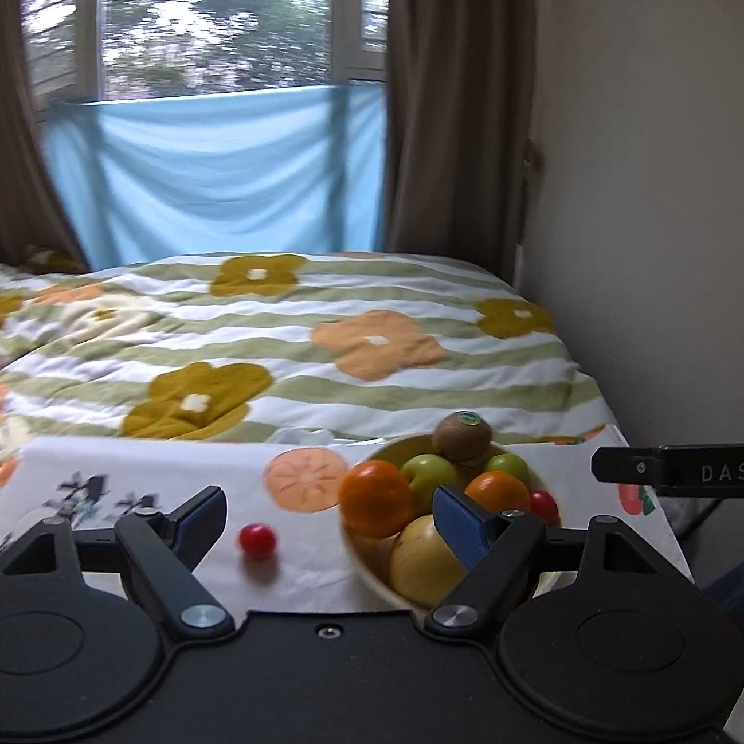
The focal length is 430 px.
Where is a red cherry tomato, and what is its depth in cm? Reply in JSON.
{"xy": [255, 540], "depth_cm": 33.0}
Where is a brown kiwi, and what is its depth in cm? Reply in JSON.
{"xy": [462, 437], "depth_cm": 36.3}
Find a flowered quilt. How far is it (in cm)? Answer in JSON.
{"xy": [195, 347], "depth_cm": 94.1}
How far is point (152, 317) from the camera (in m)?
1.046
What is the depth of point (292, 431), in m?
0.590
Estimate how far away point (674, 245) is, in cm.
66.7
